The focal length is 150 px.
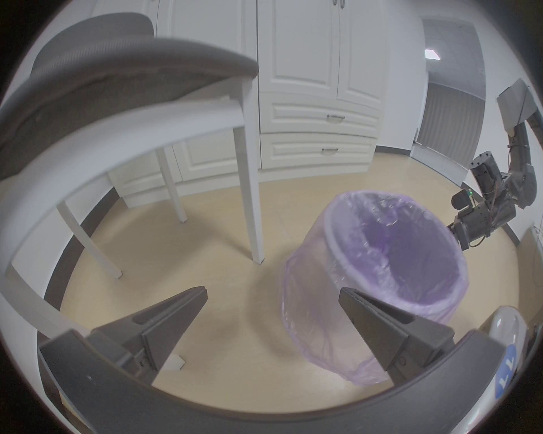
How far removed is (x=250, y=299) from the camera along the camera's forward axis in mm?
327

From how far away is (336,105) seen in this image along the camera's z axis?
0.592 meters

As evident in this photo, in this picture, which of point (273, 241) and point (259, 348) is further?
point (273, 241)

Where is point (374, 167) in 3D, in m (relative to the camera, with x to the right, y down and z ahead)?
(0.889, -0.434, 1.057)

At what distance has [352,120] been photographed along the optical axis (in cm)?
65.9

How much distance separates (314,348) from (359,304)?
0.946ft

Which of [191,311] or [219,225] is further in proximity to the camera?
[219,225]

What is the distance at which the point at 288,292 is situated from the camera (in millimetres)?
337

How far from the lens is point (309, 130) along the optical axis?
25.67 inches

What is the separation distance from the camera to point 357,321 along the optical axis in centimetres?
6.2

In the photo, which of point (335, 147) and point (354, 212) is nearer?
point (354, 212)

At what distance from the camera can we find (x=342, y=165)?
0.857m

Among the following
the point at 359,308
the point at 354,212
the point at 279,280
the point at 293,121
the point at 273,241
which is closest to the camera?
the point at 359,308

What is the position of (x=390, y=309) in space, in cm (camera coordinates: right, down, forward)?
(5.6, 4.3, 4.9)

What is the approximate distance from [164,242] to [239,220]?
298 mm

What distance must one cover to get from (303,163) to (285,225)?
426 millimetres

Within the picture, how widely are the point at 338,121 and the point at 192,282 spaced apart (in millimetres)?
946

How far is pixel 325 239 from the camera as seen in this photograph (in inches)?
6.77

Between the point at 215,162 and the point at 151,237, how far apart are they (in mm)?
435

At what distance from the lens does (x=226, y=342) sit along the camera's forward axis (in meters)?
0.248

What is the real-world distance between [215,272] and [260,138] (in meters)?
0.589

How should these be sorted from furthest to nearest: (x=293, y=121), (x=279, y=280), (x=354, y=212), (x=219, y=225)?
(x=293, y=121) > (x=219, y=225) > (x=279, y=280) > (x=354, y=212)

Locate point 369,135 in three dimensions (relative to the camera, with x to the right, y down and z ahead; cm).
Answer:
(62.4, -51.7, 74.0)
